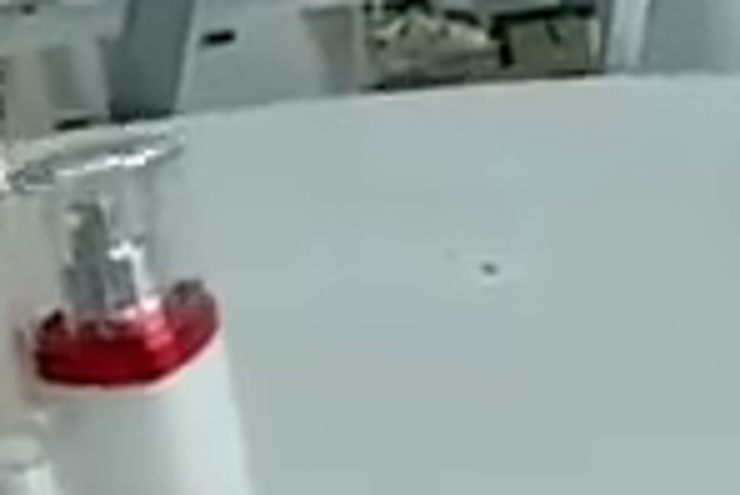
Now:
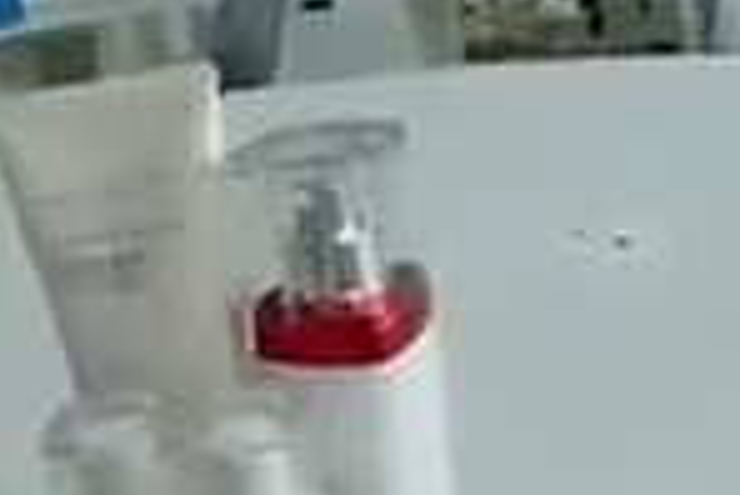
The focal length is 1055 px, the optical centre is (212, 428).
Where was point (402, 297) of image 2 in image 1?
[179, 314]
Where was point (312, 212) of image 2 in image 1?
[86, 230]
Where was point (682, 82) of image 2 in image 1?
[569, 104]
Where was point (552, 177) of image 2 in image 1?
[427, 201]
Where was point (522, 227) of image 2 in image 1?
[391, 251]
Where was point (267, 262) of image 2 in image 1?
[49, 283]
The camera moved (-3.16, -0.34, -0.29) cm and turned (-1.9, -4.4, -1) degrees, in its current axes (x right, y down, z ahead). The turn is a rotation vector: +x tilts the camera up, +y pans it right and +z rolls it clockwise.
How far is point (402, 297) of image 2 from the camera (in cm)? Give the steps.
Match in image 1: (179, 314)
Lens distortion: small
With the camera's turn undone = (179, 314) rotated by (1.9, 4.4, 1) degrees = (262, 279)
Disparity in x = 262 − 402 = -140 px
Pixels from centre = 262 − 212 = 50 px
Depth = (focal length × move right − pixels from centre × move ahead) ÷ disparity = (1055 × (-3.16) − 50 × (-0.29)) ÷ (-140) = (-3333.8 − (-14.5)) ÷ (-140) = -3319.3 ÷ (-140) = 23.7 cm
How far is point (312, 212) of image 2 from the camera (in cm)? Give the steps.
Match in image 1: (86, 230)
Lens distortion: small
With the camera's turn undone = (86, 230) rotated by (1.9, 4.4, 1) degrees = (171, 193)
Disparity in x = 171 − 312 = -141 px
Pixels from centre = 171 − 212 = -41 px
Depth = (focal length × move right − pixels from centre × move ahead) ÷ disparity = (1055 × (-3.16) − (-41) × (-0.29)) ÷ (-141) = (-3333.8 − 11.89) ÷ (-141) = -3345.69 ÷ (-141) = 23.7 cm
